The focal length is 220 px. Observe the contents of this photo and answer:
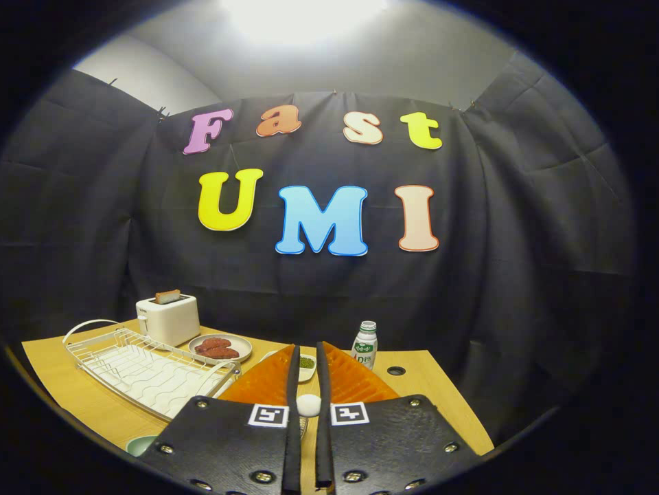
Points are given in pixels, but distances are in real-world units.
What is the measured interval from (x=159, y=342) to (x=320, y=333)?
557 mm

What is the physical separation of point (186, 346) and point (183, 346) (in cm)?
1.0

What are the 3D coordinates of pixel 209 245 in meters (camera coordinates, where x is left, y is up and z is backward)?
(0.478, 0.012, -0.807)

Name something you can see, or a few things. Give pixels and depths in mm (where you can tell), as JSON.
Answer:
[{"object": "plastic bottle", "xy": [365, 343], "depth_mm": 443}, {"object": "dish rack", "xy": [154, 371], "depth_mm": 327}, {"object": "spoon", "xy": [309, 404]}, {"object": "table", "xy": [71, 386]}, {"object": "boxy cream toaster", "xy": [167, 320], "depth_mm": 480}, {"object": "plate", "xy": [139, 446]}]

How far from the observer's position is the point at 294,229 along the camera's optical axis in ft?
2.64

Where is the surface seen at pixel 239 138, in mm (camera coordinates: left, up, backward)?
(385, 565, -838)

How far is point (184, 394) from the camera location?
0.28m

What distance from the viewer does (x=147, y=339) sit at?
0.42 metres

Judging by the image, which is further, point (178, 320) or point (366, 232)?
point (366, 232)

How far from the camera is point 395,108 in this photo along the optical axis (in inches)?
32.88

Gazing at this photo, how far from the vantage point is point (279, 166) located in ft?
2.70

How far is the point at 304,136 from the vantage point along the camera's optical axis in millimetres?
829

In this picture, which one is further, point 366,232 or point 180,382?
point 366,232

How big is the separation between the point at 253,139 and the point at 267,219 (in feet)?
1.43

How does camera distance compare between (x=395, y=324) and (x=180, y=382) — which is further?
(x=395, y=324)

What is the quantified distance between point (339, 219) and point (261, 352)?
573 mm

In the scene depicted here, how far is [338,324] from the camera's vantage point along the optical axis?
77.7 centimetres

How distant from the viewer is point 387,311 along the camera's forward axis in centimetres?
77.4
